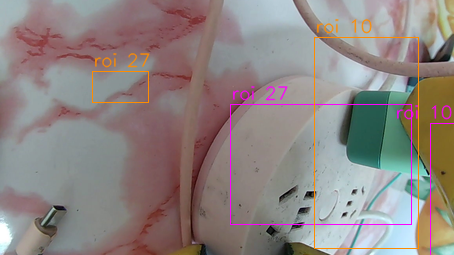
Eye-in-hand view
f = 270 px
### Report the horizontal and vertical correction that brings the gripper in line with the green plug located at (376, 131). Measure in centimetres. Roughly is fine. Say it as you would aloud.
Right by five centimetres and up by five centimetres

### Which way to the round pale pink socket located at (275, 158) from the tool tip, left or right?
Right

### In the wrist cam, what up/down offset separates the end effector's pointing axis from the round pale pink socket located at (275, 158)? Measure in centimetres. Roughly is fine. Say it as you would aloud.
Up by four centimetres

